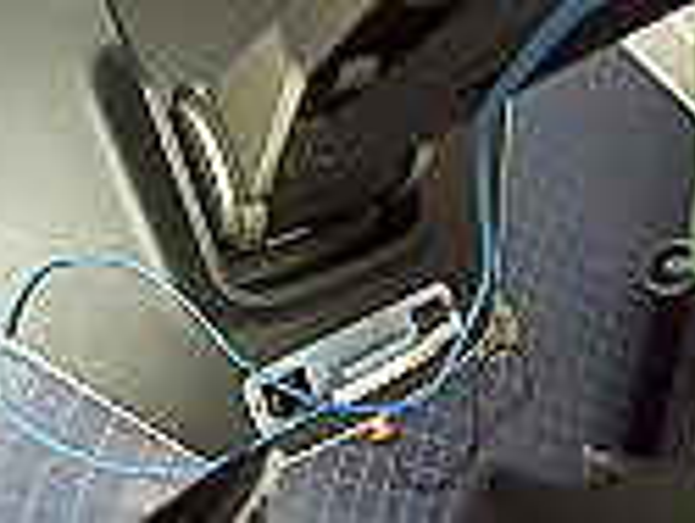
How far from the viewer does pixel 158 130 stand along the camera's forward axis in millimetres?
342

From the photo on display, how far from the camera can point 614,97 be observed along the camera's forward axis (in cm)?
120.8

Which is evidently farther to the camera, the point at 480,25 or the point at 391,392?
the point at 391,392

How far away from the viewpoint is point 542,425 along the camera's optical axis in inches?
41.55

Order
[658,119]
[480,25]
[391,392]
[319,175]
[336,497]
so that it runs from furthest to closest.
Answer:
[658,119]
[336,497]
[391,392]
[319,175]
[480,25]

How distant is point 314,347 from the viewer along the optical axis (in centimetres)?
41.4

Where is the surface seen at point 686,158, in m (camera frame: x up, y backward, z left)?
(0.272, -1.349, -0.897)

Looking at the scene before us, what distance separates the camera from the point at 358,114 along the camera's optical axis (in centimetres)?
22.8

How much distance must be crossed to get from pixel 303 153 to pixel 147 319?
0.592ft

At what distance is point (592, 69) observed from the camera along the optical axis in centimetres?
116.8

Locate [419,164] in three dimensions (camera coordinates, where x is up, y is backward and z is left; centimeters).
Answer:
(7.8, -40.2, -5.7)

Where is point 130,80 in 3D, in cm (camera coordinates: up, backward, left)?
(13.1, -35.9, 15.7)

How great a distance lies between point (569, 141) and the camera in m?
1.13

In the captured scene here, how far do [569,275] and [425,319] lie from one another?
77.6 cm

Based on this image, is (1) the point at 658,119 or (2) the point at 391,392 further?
(1) the point at 658,119

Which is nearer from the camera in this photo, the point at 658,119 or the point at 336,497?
the point at 336,497

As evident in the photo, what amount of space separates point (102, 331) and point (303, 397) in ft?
0.51

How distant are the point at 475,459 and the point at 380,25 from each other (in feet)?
2.98

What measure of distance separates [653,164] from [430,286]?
3.566ft

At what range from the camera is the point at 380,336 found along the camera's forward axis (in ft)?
1.45

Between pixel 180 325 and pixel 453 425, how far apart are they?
0.68 m

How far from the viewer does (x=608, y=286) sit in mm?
1182

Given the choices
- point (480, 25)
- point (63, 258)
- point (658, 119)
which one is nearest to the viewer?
point (480, 25)
